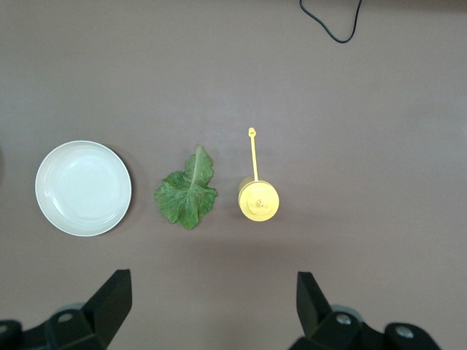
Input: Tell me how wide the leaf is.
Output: The leaf has a width of 5.5 inches.
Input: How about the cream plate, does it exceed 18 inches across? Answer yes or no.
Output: no
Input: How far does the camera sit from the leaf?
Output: The picture puts the leaf at a depth of 22.9 inches.
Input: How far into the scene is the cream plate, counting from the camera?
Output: The cream plate is at a depth of 23.3 inches.
